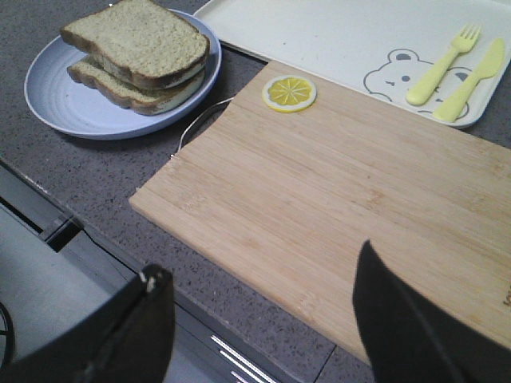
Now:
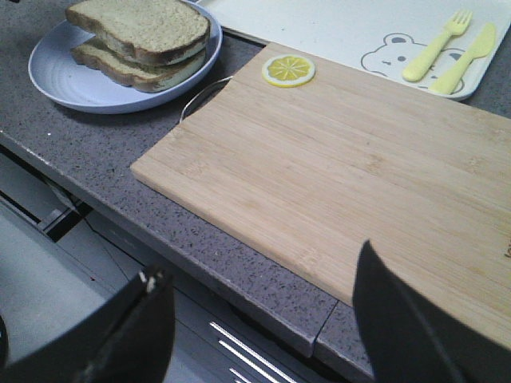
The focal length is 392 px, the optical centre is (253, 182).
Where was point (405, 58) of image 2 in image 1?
[409, 78]
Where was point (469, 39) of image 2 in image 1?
[477, 57]
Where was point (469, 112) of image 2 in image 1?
[473, 142]
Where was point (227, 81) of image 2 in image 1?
[226, 104]
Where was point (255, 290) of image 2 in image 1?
[254, 333]
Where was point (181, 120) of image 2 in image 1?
[180, 147]
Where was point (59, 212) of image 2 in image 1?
[60, 222]
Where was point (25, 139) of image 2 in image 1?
[23, 165]
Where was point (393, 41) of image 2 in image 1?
[397, 57]
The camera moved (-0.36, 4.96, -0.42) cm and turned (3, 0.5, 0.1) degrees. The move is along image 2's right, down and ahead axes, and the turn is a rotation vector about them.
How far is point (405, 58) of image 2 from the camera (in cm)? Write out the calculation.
Match in image 1: (409, 78)
Lens distortion: small
Without the rotation = (409, 78) rotated by (-3, -0.5, -0.1) degrees = (403, 100)
Shift in y = 100 - 58 = 42 px
Pixels from centre = 100 - 182 = -82 px
Depth = (focal length * move down - pixels from centre * move ahead) / shift = (392 * 4.96 - (-82) * (-0.42)) / 42 = (1944.32 - 34.44) / 42 = 1909.88 / 42 = 45.5 cm
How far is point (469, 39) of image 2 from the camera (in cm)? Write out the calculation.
Match in image 1: (477, 57)
Lens distortion: small
Without the rotation = (477, 57) rotated by (-3, -0.5, -0.1) degrees = (469, 79)
Shift in y = 79 - 39 = 40 px
Pixels from centre = 79 - 182 = -103 px
Depth = (focal length * move down - pixels from centre * move ahead) / shift = (392 * 4.96 - (-103) * (-0.42)) / 40 = (1944.32 - 43.26) / 40 = 1901.06 / 40 = 47.5 cm
